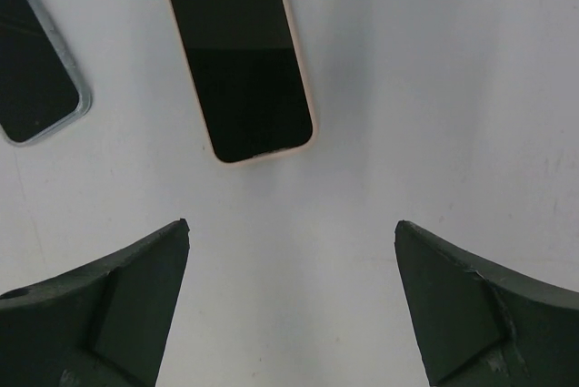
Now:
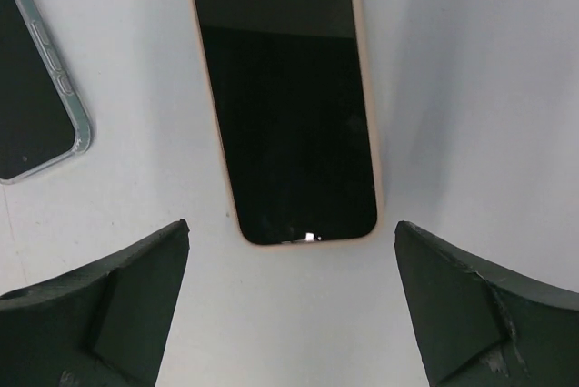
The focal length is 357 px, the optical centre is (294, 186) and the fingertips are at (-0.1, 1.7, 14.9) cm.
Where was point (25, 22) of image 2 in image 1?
[34, 12]
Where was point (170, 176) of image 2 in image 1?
[156, 124]
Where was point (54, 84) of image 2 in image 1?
[60, 59]
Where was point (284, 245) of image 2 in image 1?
[248, 160]
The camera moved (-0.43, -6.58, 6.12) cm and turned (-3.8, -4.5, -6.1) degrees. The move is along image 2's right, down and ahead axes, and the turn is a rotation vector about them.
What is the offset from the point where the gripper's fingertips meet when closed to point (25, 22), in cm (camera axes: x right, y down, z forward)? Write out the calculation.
Same point in image 1: (34, 12)
Lens distortion: small
Without the rotation = (34, 12) rotated by (3.8, 4.5, 6.1) degrees = (87, -34)
Disparity in x = 87 - 25 = 62 px
Pixels from centre = 87 - 294 = -207 px
Depth = (focal length × move right - pixels from centre × move ahead) / disparity = (357 × (-0.43) - (-207) × 6.12) / 62 = (-153.51 - (-1266.84)) / 62 = 1113.33 / 62 = 18.0 cm
Right of the camera ≈ -13.7 cm
Down from the camera ≈ -8.4 cm
From the fingertips = (right, down, depth) - fingertips = (-13.7, -8.4, 18.0) - (-0.1, 1.7, 14.9) = (-13.6, -10.1, 3.1) cm
If I closed now, would that point be between the fingertips? no
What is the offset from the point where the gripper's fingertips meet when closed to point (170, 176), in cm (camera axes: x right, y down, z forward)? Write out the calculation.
Same point in image 1: (156, 124)
Lens distortion: small
Without the rotation = (156, 124) rotated by (3.8, 4.5, 6.1) degrees = (194, 89)
Disparity in y = 89 - 176 = -87 px
Pixels from centre = 89 - 186 = -97 px
Depth = (focal length × move down - pixels from centre × move ahead) / disparity = (357 × (-6.58) - (-97) × 6.12) / (-87) = (-2349.06 - (-593.64)) / (-87) = -1755.42 / (-87) = 20.2 cm
Right of the camera = (x - centre x) × depth / focal length = (170 - 294) × 20.2 / 357 = -7.0 cm
Down from the camera = (y - centre y) × depth / focal length = (176 - 186) × 20.2 / 357 = -0.6 cm
From the fingertips = (right, down, depth) - fingertips = (-7.0, -0.6, 20.2) - (-0.1, 1.7, 14.9) = (-6.9, -2.3, 5.3) cm
If I closed now, would that point be between the fingertips? no
